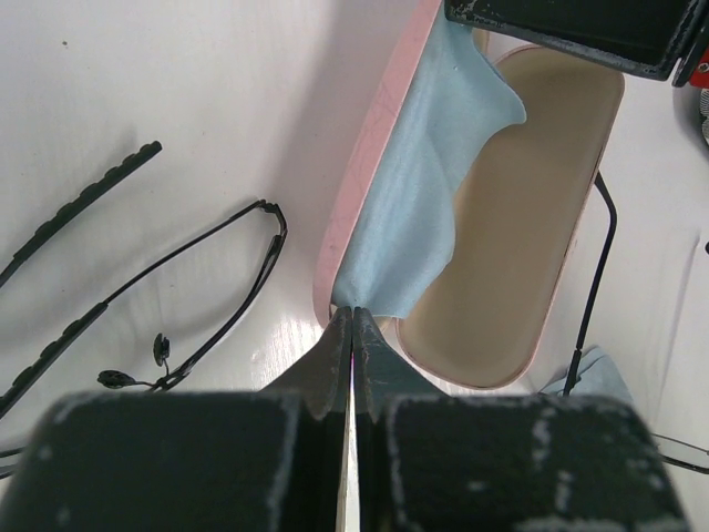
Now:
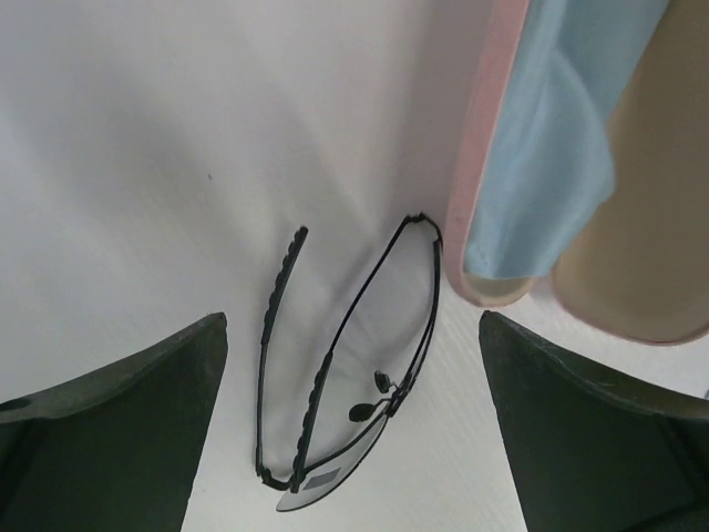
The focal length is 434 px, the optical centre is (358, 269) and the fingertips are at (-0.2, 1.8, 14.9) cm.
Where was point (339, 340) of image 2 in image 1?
[121, 296]
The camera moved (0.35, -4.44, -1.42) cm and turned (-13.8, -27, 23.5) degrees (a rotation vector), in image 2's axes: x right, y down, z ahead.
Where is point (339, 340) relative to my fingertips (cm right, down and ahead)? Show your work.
In image 1: (121, 296)
Lens distortion: small
With the camera's turn undone = (121, 296) rotated by (13.8, 27, -23.5) degrees = (348, 237)
Disparity in y = 237 - 340 = -103 px
Pixels from centre = 237 - 269 = -32 px
Depth = (focal length * move down - pixels from centre * move ahead) / disparity = (434 * (-4.44) - (-32) * (-1.42)) / (-103) = (-1926.96 - 45.44) / (-103) = -1972.4 / (-103) = 19.1 cm
Right of the camera = (x - centre x) * depth / focal length = (339 - 358) * 19.1 / 434 = -0.8 cm
Down from the camera = (y - centre y) * depth / focal length = (340 - 269) * 19.1 / 434 = 3.1 cm
Offset = (right, down, depth) - fingertips = (-0.8, 3.1, 19.1) - (-0.2, 1.8, 14.9) = (-0.6, 1.3, 4.2) cm
Between the fingers? no
